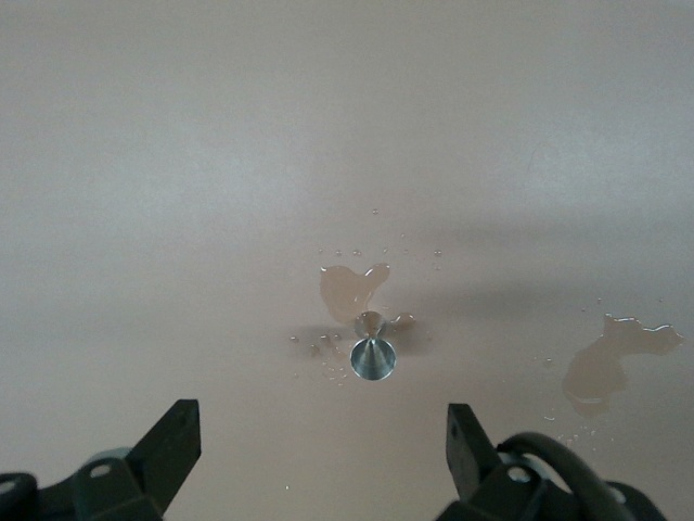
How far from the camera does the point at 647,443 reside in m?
0.569

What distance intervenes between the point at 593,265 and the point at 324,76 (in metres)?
0.414

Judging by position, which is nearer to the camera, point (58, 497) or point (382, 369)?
point (58, 497)

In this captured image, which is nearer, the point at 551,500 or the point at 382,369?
the point at 551,500

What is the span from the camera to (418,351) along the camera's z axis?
21.93 inches

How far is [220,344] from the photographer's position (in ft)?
1.843

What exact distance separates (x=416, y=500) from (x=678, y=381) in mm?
388

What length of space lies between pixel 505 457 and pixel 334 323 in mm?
387

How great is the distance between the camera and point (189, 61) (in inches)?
20.03

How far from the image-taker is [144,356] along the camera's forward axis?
0.566 m

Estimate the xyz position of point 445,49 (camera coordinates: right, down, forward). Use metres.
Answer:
(0.114, -0.259, 0.502)

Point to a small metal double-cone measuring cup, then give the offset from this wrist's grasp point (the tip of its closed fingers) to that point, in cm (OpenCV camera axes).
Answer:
(374, 352), offset (3.6, 3.0, 28.3)

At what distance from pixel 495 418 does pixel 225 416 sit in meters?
0.369

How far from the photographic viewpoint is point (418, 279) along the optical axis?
54.3cm

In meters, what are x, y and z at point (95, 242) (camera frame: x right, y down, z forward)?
(-0.332, -0.029, 0.544)

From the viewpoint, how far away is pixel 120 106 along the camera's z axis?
51.8cm

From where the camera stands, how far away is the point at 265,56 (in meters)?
0.506

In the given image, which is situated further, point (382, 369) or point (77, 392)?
point (77, 392)
